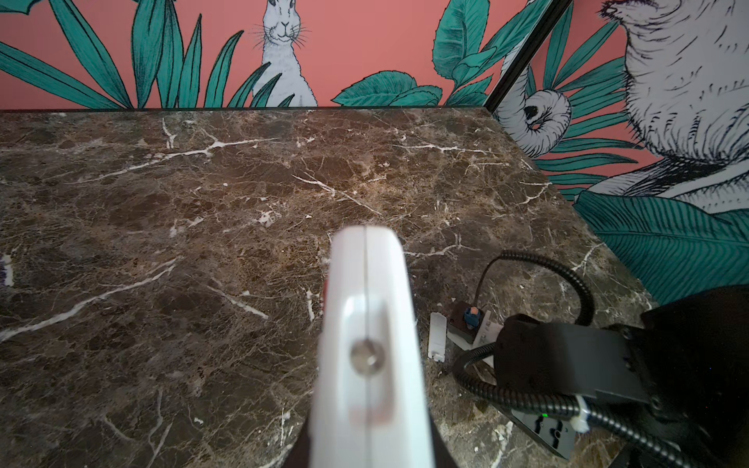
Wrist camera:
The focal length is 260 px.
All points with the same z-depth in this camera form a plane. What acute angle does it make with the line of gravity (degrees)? 53 deg
